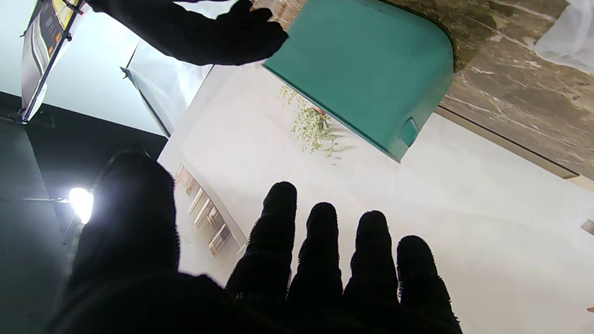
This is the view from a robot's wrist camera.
Of the surface at [63, 220] and the container at pixel [366, 69], the camera is farther from the surface at [63, 220].
Of the surface at [467, 68] and the surface at [368, 200], the more distant from the viewpoint is the surface at [368, 200].
The distance between the lens and the surface at [361, 149] is two feet.
The image puts the surface at [76, 139] at a depth of ten feet.
Measured from the camera, the surface at [110, 75] is nine feet away.
The distance from the camera to the surface at [114, 88] is ten feet.
The distance of the surface at [368, 200] from the surface at [114, 88] is about eleven feet.
